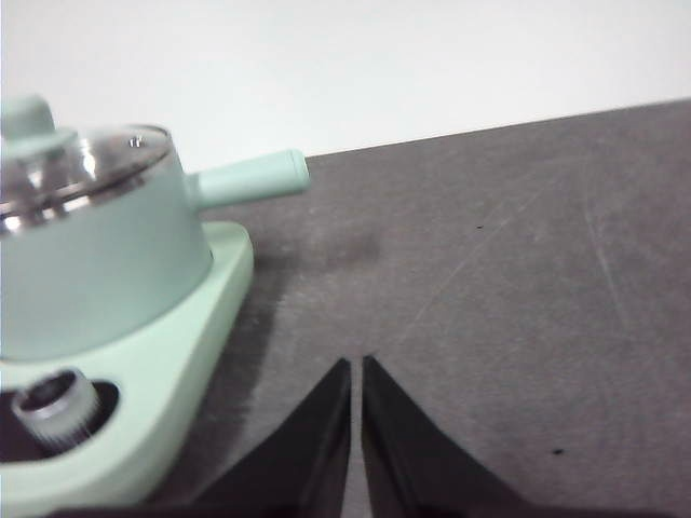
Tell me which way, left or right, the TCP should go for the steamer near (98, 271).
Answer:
Should be left.
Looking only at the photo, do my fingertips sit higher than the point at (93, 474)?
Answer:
Yes.
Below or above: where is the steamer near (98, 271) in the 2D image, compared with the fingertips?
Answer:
In the 2D image, the steamer near (98, 271) is above the fingertips.
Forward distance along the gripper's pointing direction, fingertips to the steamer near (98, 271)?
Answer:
Close to 0.150 m.
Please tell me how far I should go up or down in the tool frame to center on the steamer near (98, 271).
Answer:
It's 0.035 m down in the gripper's frame.
